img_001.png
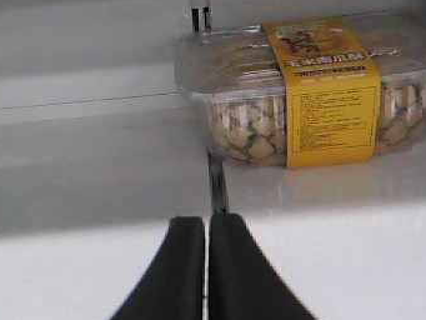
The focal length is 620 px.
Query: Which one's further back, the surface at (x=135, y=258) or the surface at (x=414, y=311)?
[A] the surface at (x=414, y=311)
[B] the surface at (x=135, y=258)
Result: B
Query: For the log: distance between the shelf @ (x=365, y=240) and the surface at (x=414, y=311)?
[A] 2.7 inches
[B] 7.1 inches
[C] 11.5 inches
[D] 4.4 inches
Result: A
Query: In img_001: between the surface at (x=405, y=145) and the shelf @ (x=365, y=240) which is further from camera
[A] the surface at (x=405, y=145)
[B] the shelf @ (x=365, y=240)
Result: A
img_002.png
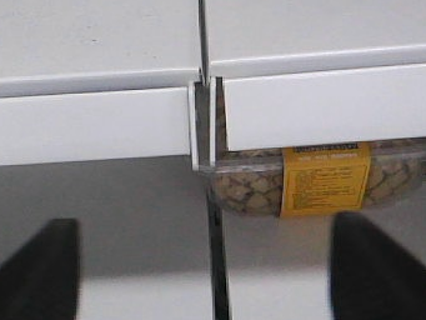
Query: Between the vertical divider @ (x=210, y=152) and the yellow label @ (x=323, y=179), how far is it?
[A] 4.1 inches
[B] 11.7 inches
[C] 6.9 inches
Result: B
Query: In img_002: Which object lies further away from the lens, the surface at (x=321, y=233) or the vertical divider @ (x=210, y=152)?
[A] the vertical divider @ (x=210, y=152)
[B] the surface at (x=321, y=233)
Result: B
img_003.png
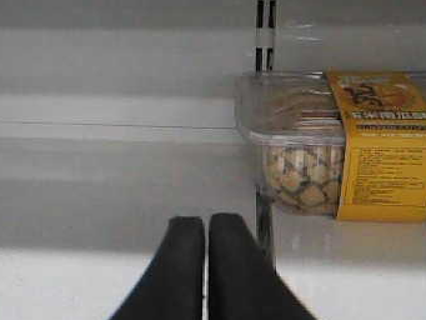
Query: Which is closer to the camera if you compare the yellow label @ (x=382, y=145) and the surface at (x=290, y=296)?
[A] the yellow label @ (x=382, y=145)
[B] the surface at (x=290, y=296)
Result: B
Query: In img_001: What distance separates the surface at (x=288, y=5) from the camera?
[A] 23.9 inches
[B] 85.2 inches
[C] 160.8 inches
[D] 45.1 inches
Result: A
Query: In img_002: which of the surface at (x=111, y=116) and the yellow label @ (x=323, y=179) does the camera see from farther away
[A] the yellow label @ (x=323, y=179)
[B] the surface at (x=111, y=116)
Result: A
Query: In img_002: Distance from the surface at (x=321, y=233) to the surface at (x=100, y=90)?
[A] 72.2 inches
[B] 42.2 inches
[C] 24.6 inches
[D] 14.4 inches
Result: D
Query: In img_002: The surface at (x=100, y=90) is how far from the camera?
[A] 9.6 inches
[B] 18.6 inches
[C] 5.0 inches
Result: A
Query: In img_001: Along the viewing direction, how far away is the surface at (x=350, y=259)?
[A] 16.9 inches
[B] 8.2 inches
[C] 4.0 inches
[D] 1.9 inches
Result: A
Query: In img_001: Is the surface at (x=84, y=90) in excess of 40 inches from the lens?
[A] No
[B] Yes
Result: A
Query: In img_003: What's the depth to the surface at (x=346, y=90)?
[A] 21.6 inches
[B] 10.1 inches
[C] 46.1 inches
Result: A
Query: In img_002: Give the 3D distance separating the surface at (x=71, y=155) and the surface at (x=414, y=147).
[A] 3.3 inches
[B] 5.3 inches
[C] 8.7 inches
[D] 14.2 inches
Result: D
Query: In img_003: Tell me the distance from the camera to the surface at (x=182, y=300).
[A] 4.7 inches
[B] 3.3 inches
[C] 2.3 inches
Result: B
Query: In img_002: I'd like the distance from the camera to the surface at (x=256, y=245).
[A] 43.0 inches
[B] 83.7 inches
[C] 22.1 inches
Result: C
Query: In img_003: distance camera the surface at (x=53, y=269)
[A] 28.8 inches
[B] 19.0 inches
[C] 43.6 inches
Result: B
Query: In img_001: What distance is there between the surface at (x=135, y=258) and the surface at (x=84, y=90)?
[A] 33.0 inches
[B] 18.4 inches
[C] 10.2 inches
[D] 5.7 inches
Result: C
